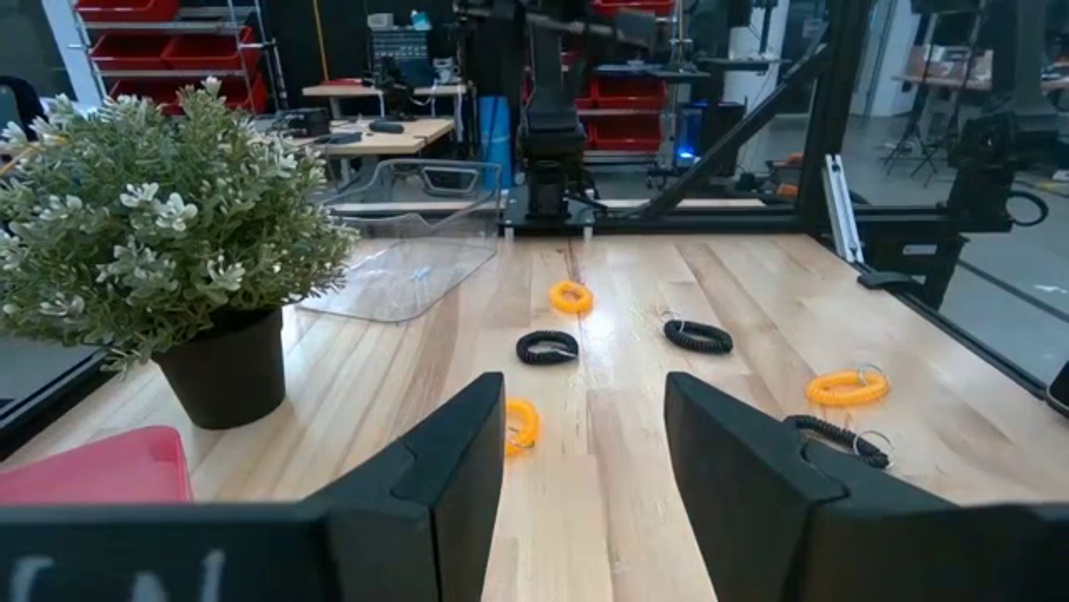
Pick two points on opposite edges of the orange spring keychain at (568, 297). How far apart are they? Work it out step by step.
True span: about 4.3 cm
Edges: (550, 297), (592, 297)
Apparent span = 592 - 550 = 42 px
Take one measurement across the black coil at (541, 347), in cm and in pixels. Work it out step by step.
True span: about 5.4 cm
Edges: (516, 347), (578, 347)
Apparent span = 578 - 516 = 62 px
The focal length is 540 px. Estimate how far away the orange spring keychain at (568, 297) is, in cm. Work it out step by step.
Distance = focal length * true span / apparent span = 540 * 4.3 / 42 = 55.3 cm
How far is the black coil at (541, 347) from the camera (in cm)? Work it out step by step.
Distance = focal length * true span / apparent span = 540 * 5.4 / 62 = 47.0 cm
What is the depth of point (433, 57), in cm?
478.7
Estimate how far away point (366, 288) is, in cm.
60.4
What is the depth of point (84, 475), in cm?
26.6
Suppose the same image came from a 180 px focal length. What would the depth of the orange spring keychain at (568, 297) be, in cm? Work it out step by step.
Distance = focal length * true span / apparent span = 180 * 4.3 / 42 = 18.4 cm
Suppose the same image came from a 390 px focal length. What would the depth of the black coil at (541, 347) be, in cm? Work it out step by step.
Distance = focal length * true span / apparent span = 390 * 5.4 / 62 = 34.0 cm
